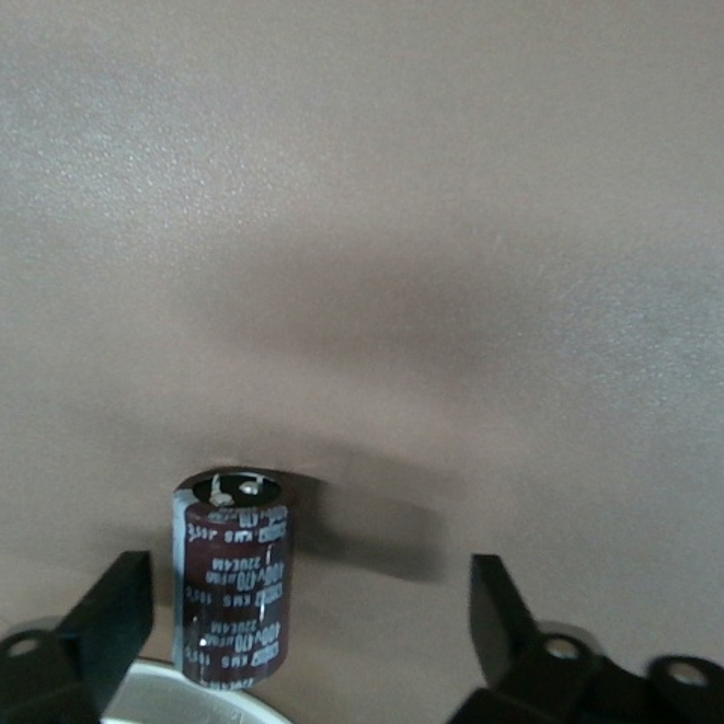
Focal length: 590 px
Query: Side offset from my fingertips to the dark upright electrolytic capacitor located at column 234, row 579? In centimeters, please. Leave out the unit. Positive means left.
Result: +1.5
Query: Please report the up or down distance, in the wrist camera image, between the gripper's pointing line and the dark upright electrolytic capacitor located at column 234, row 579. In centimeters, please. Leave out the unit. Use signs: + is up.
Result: +1.6
